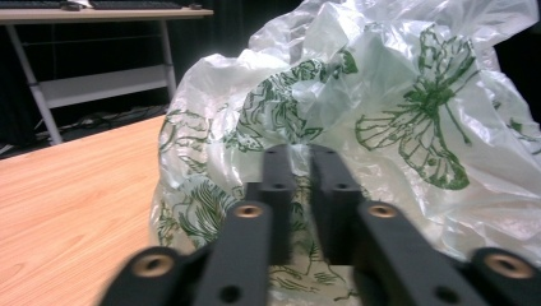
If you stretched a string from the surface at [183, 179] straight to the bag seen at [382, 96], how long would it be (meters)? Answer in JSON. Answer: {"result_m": 0.099}
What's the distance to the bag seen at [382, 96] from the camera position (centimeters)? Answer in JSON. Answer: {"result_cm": 12.5}
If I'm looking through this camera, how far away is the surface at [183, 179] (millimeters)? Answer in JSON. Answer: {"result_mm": 128}
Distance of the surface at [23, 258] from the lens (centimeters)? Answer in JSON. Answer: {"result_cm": 26.9}
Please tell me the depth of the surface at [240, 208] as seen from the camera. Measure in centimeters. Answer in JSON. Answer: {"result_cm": 7.2}
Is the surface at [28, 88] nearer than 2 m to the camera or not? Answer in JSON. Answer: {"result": true}
